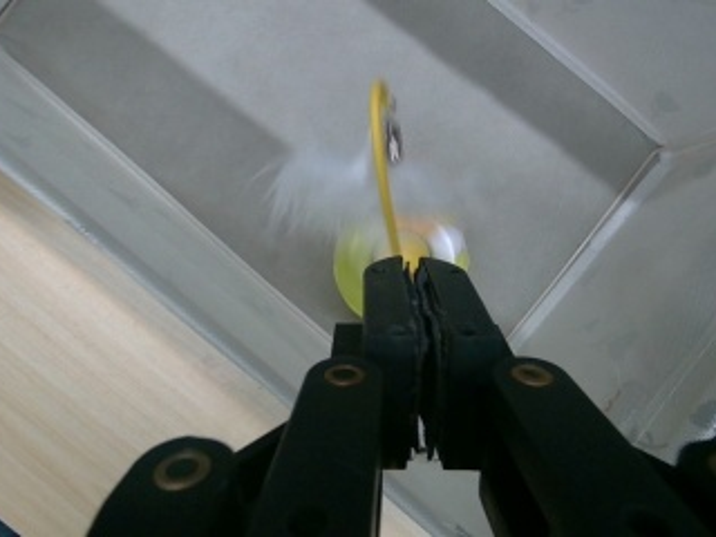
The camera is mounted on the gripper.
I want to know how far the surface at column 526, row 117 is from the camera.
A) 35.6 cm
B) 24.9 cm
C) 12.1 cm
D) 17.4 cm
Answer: A
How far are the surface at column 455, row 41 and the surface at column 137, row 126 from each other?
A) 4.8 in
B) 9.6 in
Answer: B
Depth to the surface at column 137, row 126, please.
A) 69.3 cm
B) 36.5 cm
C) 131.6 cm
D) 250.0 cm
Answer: B
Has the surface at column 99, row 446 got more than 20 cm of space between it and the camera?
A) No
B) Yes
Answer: B
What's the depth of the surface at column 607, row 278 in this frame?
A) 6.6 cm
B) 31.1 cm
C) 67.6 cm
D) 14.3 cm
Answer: B
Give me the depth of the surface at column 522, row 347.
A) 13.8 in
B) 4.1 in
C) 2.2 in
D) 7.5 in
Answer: A
